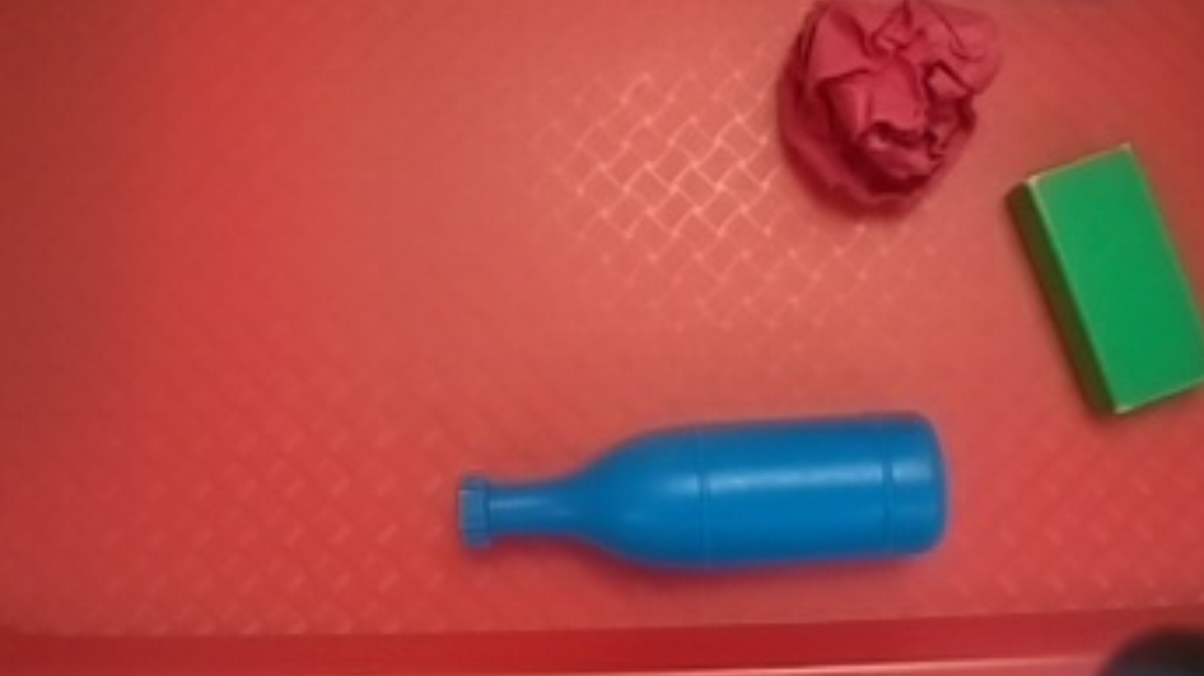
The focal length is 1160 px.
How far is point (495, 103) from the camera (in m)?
0.298
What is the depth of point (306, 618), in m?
0.283
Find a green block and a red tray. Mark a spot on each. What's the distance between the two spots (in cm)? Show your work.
Green block: pixel (1118, 281), depth ≈ 27.9 cm
Red tray: pixel (649, 656), depth ≈ 27.3 cm
Gap across the image ≈ 14.5 cm
Depth gap = 27.9 - 27.3 = 0.6 cm
Distance = √(gap across the image² + depth gap²) = √(14.5² + 0.6²) = 14.5 cm
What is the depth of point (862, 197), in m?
0.281
